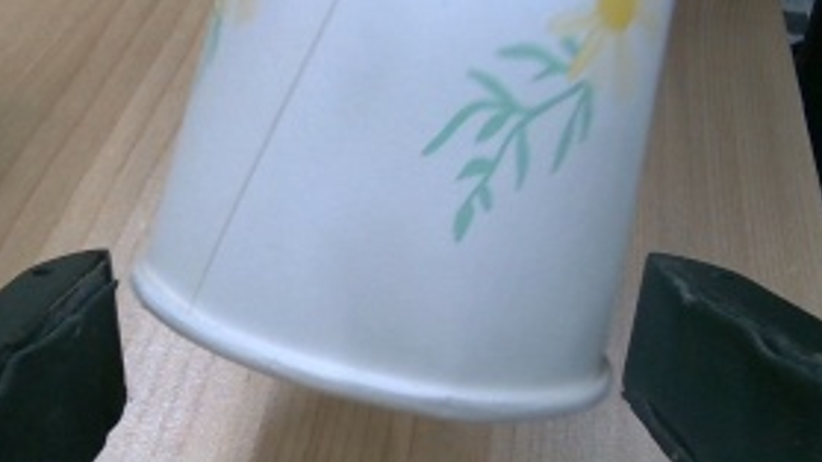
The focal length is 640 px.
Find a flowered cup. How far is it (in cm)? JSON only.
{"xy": [384, 254], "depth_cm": 7.3}
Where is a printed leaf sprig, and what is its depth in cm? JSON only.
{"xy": [508, 116], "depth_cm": 7.1}
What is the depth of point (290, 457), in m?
0.141
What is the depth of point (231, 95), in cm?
7.8
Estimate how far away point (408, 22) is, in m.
0.069
